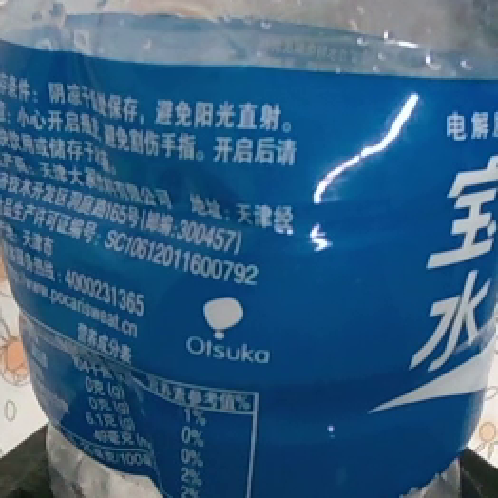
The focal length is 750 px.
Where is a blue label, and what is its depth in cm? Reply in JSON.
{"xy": [257, 255], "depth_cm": 6.5}
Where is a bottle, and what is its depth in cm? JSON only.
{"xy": [257, 103], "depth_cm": 6.1}
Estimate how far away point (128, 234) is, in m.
0.07
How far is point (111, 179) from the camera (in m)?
0.07
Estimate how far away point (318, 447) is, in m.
0.07
